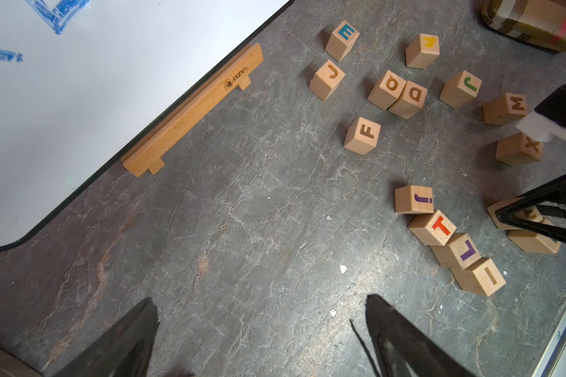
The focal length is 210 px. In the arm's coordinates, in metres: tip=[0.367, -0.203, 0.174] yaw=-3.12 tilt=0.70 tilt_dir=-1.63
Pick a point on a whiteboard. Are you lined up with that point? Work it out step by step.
Whiteboard: pixel (75, 70)
Going straight down, the gripper lands at: (253, 265)
Error right in the image ≈ -0.136 m
Error up in the image ≈ 0.144 m
Image right, in the arm's axes = (cos(yaw), sin(yaw)) = (cos(-3.12), sin(-3.12)) = (-1.000, -0.022)
Image up, in the arm's axes = (-sin(yaw), cos(yaw)) = (0.022, -1.000)
Move = error right × image right + error up × image up = -0.136 × (-1.000, -0.022) + 0.144 × (0.022, -1.000) = (0.139, -0.141) m
Target = tip + move = (0.367, -0.203) + (0.139, -0.141) = (0.506, -0.344) m
Length of the move = √(0.139² + (-0.141)²) = 0.198 m
Lined up (within 0.02 m)? 0.198 ≥ 0.02, so no
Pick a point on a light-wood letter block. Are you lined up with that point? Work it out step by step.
Light-wood letter block: pixel (432, 228)
Going straight down, the gripper lands at: (253, 265)
Error right in the image ≈ 0.209 m
Error up in the image ≈ 0.037 m
Image right, in the arm's axes = (cos(yaw), sin(yaw)) = (cos(-3.12), sin(-3.12)) = (-1.000, -0.022)
Image up, in the arm's axes = (-sin(yaw), cos(yaw)) = (0.022, -1.000)
Move = error right × image right + error up × image up = 0.209 × (-1.000, -0.022) + 0.037 × (0.022, -1.000) = (-0.208, -0.042) m
Target = tip + move = (0.367, -0.203) + (-0.208, -0.042) = (0.159, -0.245) m
Length of the move = √((-0.208)² + (-0.042)²) = 0.212 m
Lined up (within 0.02 m)? 0.212 ≥ 0.02, so no
